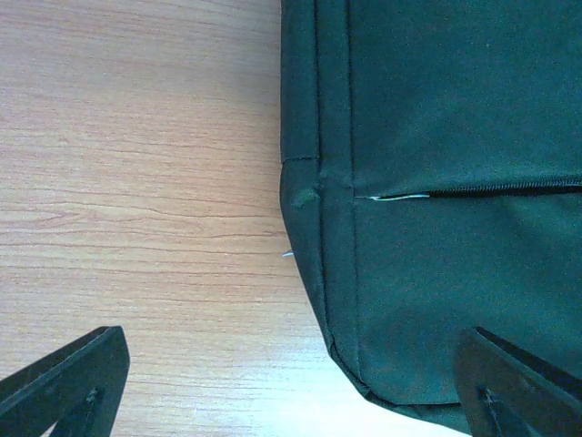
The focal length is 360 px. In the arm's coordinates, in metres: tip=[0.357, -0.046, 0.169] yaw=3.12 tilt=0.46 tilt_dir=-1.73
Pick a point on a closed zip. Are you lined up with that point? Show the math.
Closed zip: at (491, 188)
Going straight down, the gripper lands at: (275, 273)
Gap right in the image ≈ 0.113 m
Gap up in the image ≈ 0.052 m
Image right, in the arm's axes = (cos(yaw), sin(yaw)) = (cos(3.12), sin(3.12)) = (-1.000, 0.022)
Image up, in the arm's axes = (-sin(yaw), cos(yaw)) = (-0.022, -1.000)
Move = gap right × image right + gap up × image up = 0.113 × (-1.000, 0.022) + 0.052 × (-0.022, -1.000) = (-0.114, -0.050) m
Goal = tip + move = (0.357, -0.046) + (-0.114, -0.050) = (0.243, -0.096) m
Length of the move = √((-0.114)² + (-0.050)²) = 0.124 m
Lined up (within 0.02 m)? 0.124 ≥ 0.02, so no
